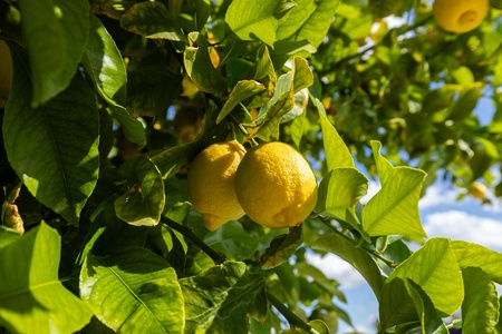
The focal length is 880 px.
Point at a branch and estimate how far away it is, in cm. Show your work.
Pixel: (194, 239)
Endpoints: (161, 217), (223, 262)
Apparent span = √((223 - 161)² + (262 - 217)²) = 77 px
Actual span ≈ 6.1 cm
Distance from the camera = focal length × actual span / apparent span = 880 × 6.1 / 77 = 69.7 cm
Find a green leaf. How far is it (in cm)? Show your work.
Pixel: (52, 143)
Endpoints: (21, 49), (75, 223)
Apparent span = √((75 - 21)² + (223 - 49)²) = 182 px
Actual span ≈ 12.9 cm
Distance from the camera = focal length × actual span / apparent span = 880 × 12.9 / 182 = 62.4 cm
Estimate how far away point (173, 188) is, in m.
0.85
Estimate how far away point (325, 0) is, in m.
0.76
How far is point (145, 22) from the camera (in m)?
0.71
